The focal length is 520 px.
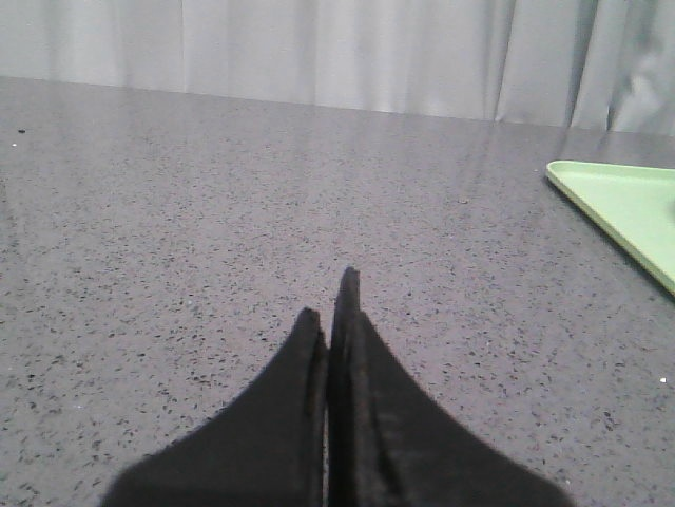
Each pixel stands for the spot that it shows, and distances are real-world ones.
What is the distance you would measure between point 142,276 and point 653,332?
28.1 cm

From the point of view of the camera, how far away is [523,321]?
0.280 meters

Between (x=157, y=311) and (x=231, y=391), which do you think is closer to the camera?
(x=231, y=391)

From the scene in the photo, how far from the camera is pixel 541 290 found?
0.312 meters

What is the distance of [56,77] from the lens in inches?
28.62

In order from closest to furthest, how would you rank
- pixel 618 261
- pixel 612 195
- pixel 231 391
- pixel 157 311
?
pixel 231 391 → pixel 157 311 → pixel 618 261 → pixel 612 195

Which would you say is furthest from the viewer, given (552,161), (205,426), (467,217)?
(552,161)

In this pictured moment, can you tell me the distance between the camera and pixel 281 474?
0.192 feet

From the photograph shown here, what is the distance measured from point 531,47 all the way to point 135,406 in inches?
26.70

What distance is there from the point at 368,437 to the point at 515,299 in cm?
24.9

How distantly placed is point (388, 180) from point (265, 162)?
4.65 inches

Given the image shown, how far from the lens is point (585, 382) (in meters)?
0.240

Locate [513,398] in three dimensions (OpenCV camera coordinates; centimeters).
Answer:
(7.6, 7.3, 22.6)

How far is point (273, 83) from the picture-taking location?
73.1 centimetres

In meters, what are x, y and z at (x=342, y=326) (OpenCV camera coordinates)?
(0.001, 0.022, 0.117)

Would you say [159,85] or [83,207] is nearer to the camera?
[83,207]

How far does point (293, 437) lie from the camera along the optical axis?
6.7 centimetres

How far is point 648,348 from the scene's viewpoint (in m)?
0.268

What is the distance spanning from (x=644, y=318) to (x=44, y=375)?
0.304 metres

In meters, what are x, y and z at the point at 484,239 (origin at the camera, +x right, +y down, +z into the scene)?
(0.105, 0.007, 0.372)

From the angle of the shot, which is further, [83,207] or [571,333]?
[83,207]

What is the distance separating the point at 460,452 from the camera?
6.6 cm

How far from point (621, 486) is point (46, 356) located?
0.772ft
